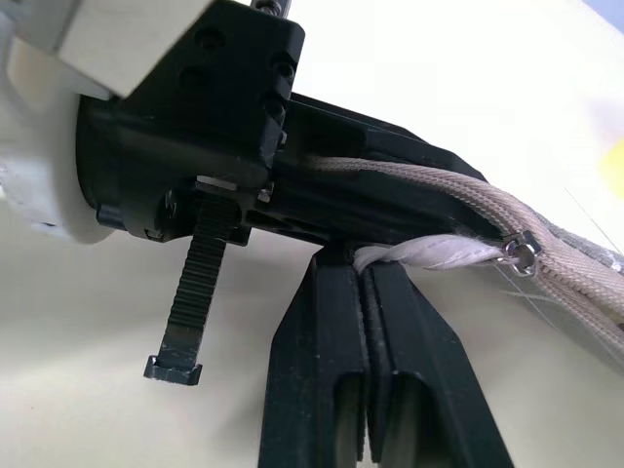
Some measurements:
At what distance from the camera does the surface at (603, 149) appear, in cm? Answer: approximately 32.4 centimeters
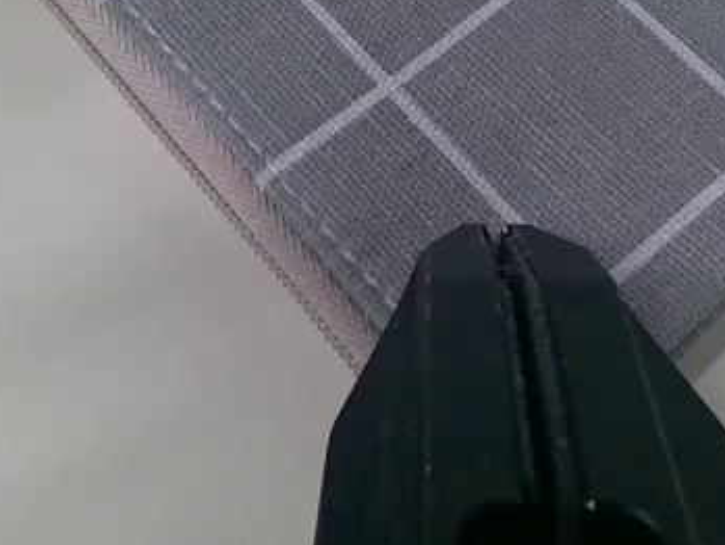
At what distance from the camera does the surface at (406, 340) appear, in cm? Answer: approximately 7.4 centimeters
